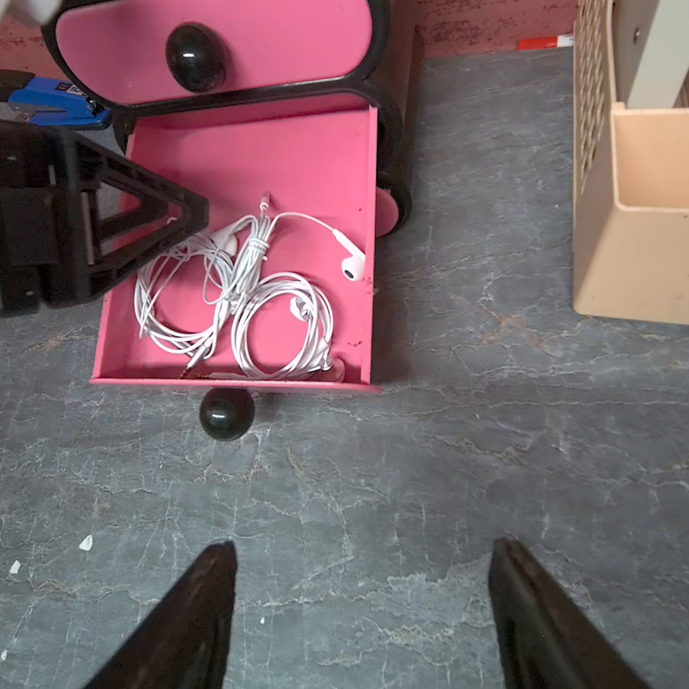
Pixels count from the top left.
Measured across, the black knob at pixel <195, 49> comes to 2.9 cm.
